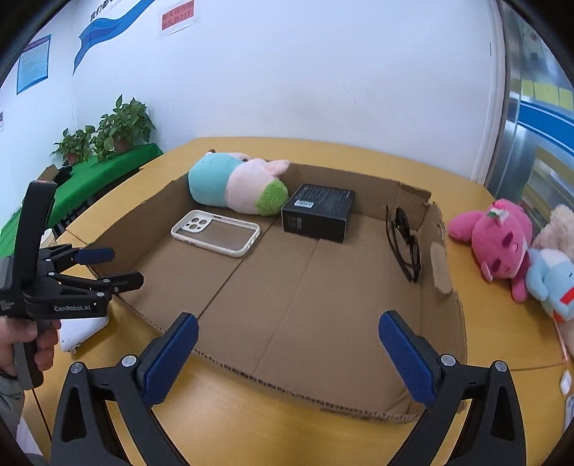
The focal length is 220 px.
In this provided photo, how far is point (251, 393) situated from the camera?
0.598 ft

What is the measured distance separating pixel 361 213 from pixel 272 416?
353 millimetres

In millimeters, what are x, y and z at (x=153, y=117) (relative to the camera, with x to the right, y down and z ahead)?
(-774, -762, 934)

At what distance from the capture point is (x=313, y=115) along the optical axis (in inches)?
29.54

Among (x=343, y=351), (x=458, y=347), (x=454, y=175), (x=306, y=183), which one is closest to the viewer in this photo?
(x=458, y=347)

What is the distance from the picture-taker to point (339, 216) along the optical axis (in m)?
0.307

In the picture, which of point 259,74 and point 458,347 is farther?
point 259,74

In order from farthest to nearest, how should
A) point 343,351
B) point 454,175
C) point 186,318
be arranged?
point 454,175 → point 343,351 → point 186,318

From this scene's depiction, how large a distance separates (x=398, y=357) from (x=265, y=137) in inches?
37.68

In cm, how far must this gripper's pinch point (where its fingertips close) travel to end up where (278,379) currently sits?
11.1

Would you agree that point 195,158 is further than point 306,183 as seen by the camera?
Yes

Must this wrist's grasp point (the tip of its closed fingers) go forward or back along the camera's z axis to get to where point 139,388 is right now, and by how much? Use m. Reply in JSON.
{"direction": "back", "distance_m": 0.077}

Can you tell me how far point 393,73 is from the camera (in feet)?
1.748

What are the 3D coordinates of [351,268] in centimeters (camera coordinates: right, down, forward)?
(8.9, 2.8, 29.7)

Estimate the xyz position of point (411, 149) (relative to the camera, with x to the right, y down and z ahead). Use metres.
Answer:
(0.488, -0.387, 0.699)

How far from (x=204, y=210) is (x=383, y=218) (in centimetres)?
33.7

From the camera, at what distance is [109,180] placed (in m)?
0.827

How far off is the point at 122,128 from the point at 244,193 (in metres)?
1.069

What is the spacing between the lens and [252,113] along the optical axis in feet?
2.670

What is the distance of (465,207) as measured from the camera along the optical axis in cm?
46.1

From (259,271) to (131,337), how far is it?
7.83 inches

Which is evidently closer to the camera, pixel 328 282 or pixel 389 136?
pixel 328 282

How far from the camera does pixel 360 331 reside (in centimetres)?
22.7

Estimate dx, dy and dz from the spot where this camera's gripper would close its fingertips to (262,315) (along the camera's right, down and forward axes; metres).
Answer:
(-0.029, 0.041, 0.116)

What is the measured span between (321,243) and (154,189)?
48.1cm

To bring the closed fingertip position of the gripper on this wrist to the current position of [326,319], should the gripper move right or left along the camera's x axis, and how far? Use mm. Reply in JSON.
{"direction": "right", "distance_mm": 44}

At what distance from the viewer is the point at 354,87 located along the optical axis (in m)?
0.624
